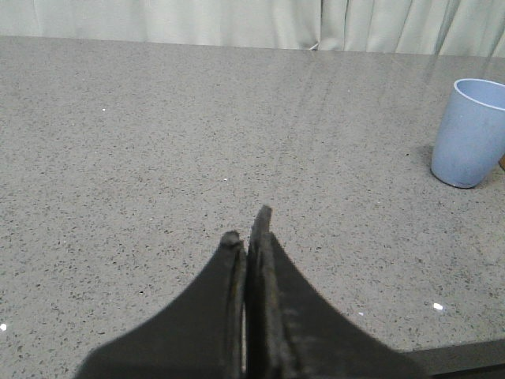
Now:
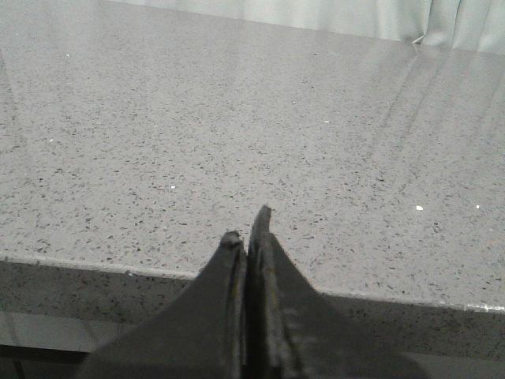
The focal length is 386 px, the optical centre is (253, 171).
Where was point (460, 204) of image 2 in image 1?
[326, 256]
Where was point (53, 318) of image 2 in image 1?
out of view
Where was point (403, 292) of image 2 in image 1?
hidden
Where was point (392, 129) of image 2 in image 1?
[281, 176]
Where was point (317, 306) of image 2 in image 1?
on the gripper
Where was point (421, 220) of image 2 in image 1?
hidden
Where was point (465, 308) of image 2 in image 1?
hidden
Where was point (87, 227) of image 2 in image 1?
[19, 355]
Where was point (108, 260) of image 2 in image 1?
out of view
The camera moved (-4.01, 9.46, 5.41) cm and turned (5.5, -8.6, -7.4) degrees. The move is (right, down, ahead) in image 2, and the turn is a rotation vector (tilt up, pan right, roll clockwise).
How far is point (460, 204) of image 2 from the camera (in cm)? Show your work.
In image 1: (326, 256)
Lens distortion: small
Corrected for the turn = (326, 256) rotated by (-5.5, 8.6, 7.4) degrees = (376, 313)
Shift in y = 313 - 204 = 109 px
Pixels from centre = 313 - 171 = 142 px
Depth = (focal length * move down - pixels from centre * move ahead) / shift = (386 * 9.46 - 142 * 5.41) / 109 = (3651.56 - 768.22) / 109 = 2883.34 / 109 = 26.5 cm
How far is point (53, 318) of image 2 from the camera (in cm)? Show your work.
In image 1: out of view, so can't triangulate
Estimated depth ≈ 19.4 cm
